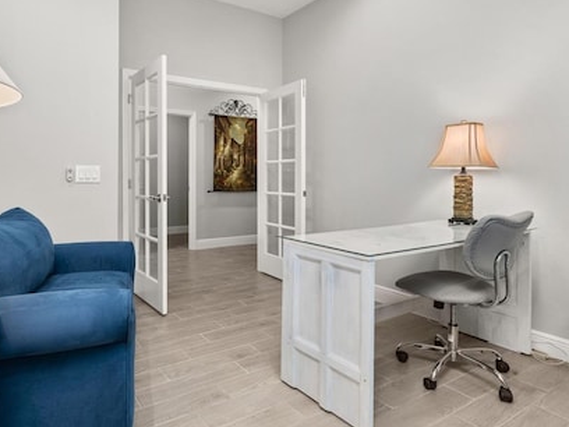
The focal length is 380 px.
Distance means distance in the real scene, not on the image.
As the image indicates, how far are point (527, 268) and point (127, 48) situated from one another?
355cm

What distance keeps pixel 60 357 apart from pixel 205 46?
3446mm

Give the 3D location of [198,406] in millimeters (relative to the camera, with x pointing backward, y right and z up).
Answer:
(-1797, -419, -905)

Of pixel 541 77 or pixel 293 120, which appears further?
pixel 293 120

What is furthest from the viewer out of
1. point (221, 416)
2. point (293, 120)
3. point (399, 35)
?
point (293, 120)

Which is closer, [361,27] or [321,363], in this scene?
[321,363]

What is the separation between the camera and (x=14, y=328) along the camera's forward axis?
109cm

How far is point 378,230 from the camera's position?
238 cm

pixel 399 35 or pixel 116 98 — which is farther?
pixel 399 35

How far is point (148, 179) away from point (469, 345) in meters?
2.64

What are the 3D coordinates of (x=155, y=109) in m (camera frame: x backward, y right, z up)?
(-3.03, -1.11, 0.89)

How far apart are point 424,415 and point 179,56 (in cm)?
351

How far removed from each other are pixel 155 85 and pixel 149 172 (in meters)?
0.72

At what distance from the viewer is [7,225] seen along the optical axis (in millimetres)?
1512

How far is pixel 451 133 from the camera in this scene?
260cm

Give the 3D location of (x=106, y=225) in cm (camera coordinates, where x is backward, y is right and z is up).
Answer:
(-273, -137, -9)

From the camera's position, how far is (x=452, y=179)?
2.95m

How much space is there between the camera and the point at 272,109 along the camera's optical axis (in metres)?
4.11

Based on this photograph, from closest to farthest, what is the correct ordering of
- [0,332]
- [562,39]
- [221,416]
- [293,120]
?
1. [0,332]
2. [221,416]
3. [562,39]
4. [293,120]

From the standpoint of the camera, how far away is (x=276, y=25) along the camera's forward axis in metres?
4.37

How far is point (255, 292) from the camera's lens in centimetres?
358

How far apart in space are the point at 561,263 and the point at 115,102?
313 cm

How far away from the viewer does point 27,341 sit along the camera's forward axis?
1110 mm
